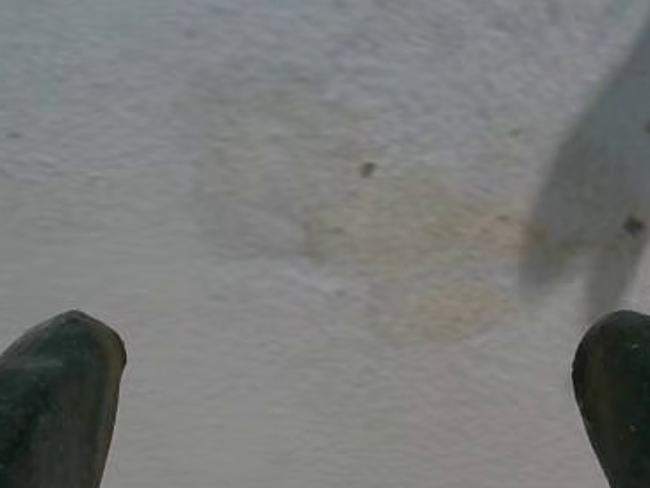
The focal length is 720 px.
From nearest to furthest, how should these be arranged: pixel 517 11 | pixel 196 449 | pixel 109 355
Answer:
pixel 109 355, pixel 517 11, pixel 196 449

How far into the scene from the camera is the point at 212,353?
0.21 m

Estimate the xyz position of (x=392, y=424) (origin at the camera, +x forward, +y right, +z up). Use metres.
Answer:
(0.215, 0.020, -0.055)

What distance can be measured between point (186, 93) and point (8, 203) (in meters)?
0.06

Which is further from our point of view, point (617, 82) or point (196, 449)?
point (196, 449)

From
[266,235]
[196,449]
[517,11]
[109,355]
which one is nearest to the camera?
[109,355]

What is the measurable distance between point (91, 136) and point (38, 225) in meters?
0.03

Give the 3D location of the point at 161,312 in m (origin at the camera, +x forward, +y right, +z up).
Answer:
(0.204, -0.047, -0.020)

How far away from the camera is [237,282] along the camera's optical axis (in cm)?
19.6

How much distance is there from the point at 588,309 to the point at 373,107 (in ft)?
0.25

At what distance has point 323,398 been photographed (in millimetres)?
214

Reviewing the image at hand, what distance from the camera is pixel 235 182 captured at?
0.18m

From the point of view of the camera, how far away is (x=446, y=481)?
0.734ft

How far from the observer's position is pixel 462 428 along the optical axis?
0.21 metres

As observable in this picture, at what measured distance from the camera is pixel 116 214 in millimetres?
189

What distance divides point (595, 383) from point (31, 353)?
7.4 centimetres

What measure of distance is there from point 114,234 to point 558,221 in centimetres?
11.3

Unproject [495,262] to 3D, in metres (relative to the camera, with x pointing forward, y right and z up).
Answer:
(0.183, 0.042, -0.005)

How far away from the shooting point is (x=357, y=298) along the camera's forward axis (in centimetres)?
19.4

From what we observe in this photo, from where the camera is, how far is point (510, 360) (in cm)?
19.8

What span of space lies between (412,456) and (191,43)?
13.7cm

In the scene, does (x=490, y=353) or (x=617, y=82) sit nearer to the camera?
(x=617, y=82)

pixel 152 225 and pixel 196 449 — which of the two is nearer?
pixel 152 225
